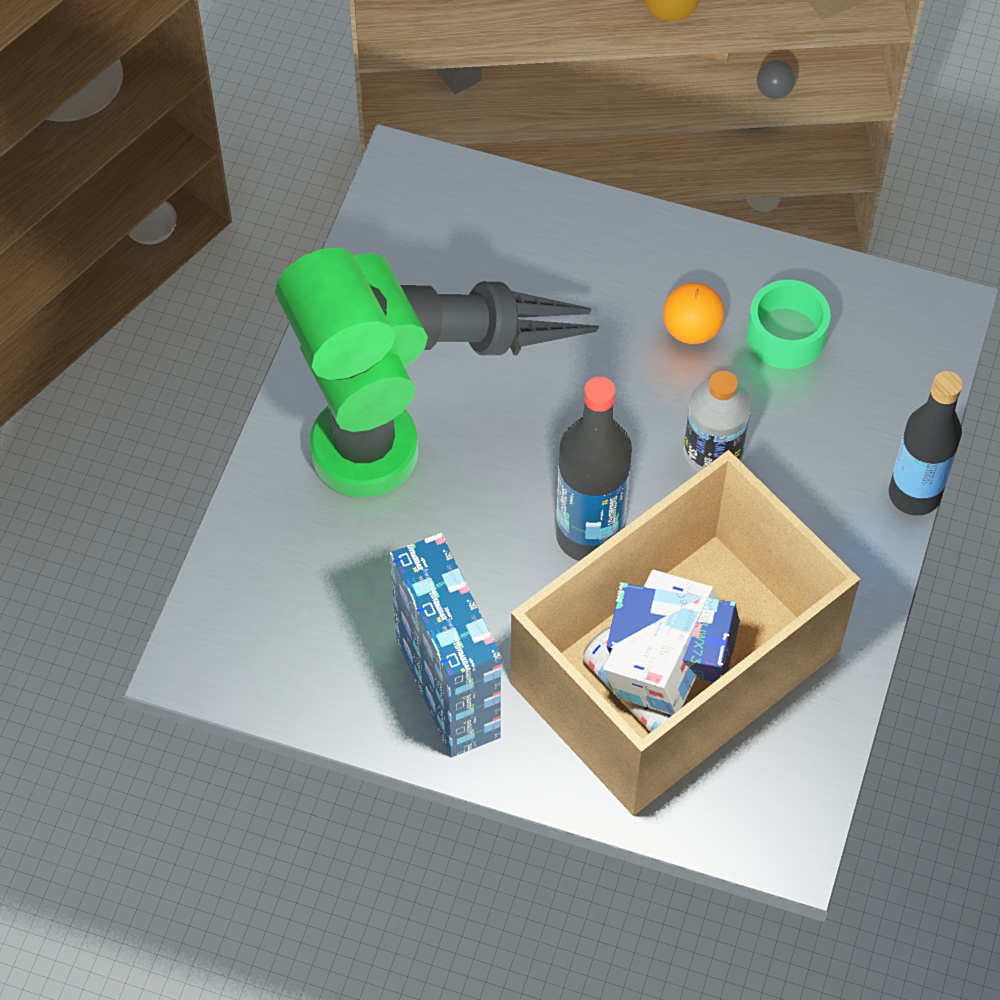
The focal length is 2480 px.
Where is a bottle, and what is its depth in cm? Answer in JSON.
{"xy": [928, 449], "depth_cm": 265.7}
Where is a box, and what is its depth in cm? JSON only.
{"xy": [446, 644], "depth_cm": 247.4}
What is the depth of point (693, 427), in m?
2.74
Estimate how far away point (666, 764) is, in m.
2.55
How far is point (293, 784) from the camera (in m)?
3.47
